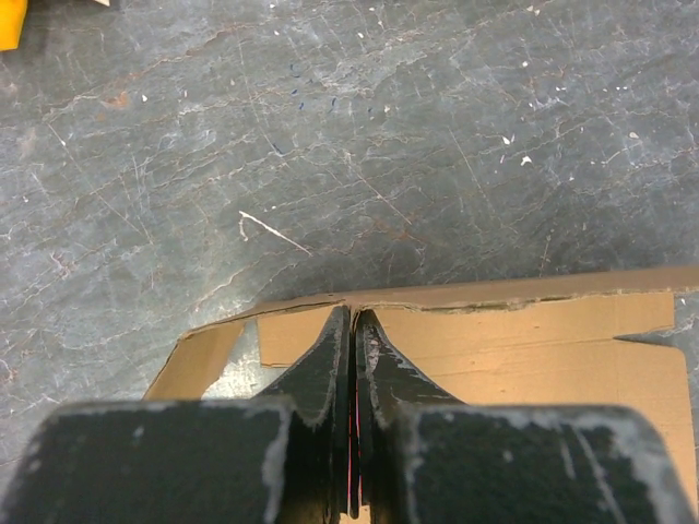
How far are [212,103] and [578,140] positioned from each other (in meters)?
0.33

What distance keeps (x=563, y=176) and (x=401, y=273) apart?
0.17 metres

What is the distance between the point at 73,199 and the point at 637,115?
0.50 m

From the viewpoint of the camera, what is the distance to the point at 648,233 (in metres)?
0.39

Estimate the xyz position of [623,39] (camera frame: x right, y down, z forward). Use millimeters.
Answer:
(253, -210, 399)

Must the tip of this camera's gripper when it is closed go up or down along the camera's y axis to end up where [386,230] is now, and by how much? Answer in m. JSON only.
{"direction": "up", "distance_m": 0.045}

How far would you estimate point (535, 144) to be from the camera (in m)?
0.38

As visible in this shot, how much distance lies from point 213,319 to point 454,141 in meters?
0.26

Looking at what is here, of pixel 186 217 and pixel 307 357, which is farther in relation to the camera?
pixel 186 217

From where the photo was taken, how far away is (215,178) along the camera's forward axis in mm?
350

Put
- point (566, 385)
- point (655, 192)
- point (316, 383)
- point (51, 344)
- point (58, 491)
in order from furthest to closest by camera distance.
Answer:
point (655, 192), point (566, 385), point (51, 344), point (316, 383), point (58, 491)

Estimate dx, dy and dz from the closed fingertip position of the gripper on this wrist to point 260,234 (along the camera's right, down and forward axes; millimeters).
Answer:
(-76, -42, 202)

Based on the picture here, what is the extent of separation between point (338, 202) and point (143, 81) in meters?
0.19

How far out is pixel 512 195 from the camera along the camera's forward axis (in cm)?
37.8

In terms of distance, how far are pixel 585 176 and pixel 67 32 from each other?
1.509ft

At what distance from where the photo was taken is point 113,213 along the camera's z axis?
1.113ft

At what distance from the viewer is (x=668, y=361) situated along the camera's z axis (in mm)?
374

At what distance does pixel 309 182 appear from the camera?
35.8 cm

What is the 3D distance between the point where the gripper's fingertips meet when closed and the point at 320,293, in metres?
0.21

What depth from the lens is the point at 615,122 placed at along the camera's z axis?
1.290ft

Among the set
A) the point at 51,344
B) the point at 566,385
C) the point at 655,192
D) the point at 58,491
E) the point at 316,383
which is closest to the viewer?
the point at 58,491

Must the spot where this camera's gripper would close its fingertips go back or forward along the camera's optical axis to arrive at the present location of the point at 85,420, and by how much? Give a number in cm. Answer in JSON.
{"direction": "back", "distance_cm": 11.5}

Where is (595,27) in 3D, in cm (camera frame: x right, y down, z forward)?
(22.5, -22.0, 39.6)

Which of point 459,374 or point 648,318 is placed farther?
point 648,318

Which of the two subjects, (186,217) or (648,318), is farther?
(648,318)

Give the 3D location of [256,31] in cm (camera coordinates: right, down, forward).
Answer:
(-8.5, -19.6, 36.0)

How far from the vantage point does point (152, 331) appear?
13.30 inches
